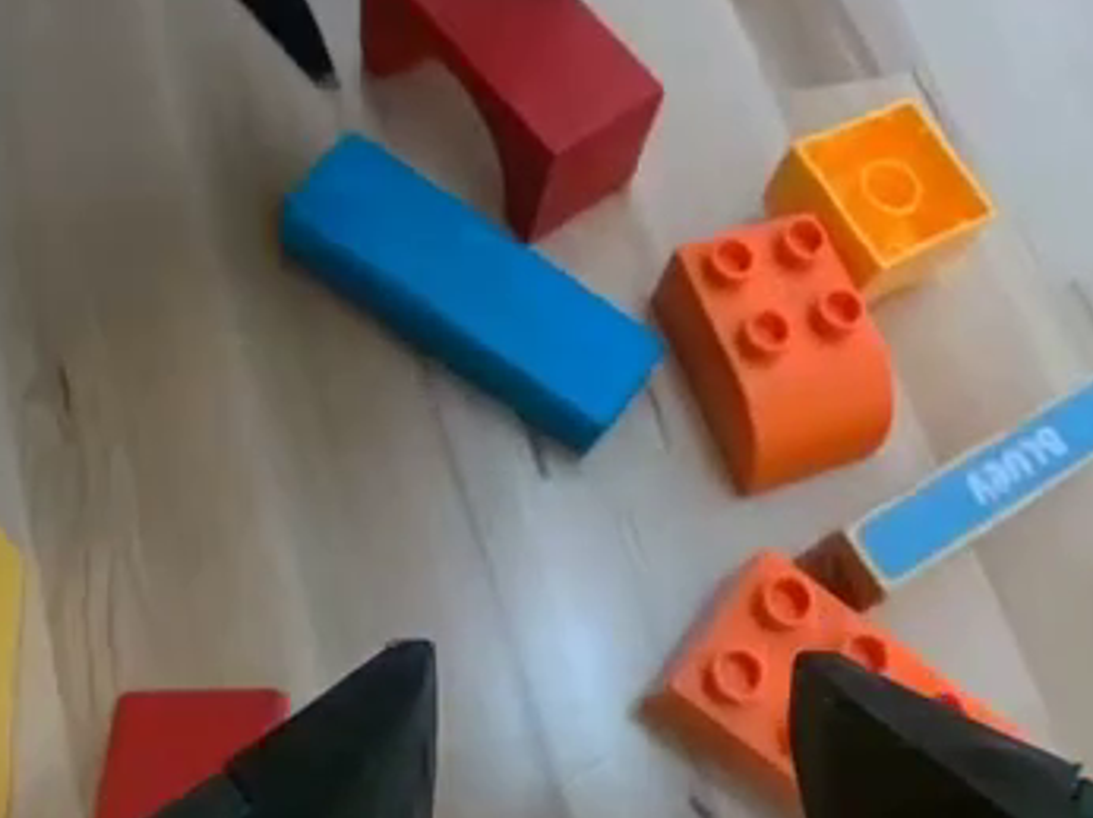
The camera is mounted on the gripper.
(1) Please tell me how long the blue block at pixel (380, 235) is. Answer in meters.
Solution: 0.074 meters
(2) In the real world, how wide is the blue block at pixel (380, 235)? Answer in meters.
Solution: 0.027 meters
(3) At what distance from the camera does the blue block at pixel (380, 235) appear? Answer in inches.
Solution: 7.7 inches
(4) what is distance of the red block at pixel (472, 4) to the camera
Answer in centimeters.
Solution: 19.7 centimeters
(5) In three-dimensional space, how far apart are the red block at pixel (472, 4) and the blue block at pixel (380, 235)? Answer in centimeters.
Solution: 4.9 centimeters
